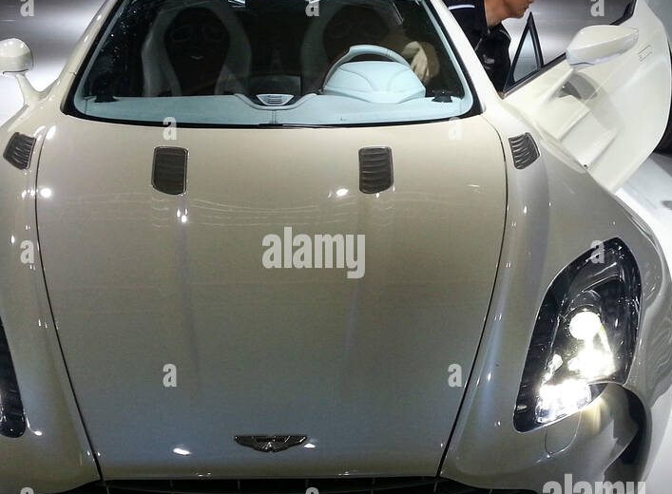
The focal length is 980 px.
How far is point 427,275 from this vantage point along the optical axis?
1.82 m

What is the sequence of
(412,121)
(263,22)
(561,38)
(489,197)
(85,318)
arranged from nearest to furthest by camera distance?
1. (85,318)
2. (489,197)
3. (412,121)
4. (263,22)
5. (561,38)

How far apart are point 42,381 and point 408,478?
0.63 metres

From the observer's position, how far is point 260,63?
9.33 ft

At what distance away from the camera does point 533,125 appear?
2.48m

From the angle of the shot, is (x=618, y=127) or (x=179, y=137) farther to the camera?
(x=618, y=127)

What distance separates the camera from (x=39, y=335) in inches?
65.6

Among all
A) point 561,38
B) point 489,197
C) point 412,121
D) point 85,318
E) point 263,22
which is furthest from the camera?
point 561,38

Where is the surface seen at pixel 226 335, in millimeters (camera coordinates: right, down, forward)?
(-189, 154, 1678)

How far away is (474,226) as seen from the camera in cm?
193

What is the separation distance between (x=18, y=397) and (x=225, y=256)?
0.45m

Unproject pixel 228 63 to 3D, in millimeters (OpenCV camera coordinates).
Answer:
(-305, -520, 2788)

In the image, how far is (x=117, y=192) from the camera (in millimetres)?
2001

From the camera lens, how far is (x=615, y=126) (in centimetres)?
306

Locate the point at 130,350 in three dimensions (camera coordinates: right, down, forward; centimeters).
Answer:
(-35, 18, 165)

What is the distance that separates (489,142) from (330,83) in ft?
1.69

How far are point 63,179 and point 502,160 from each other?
95 centimetres

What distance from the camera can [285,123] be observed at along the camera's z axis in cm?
235

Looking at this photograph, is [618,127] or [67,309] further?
[618,127]

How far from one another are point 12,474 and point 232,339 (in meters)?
0.42

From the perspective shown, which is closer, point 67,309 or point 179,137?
point 67,309

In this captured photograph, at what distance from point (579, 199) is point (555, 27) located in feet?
24.2

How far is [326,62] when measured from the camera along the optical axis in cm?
282
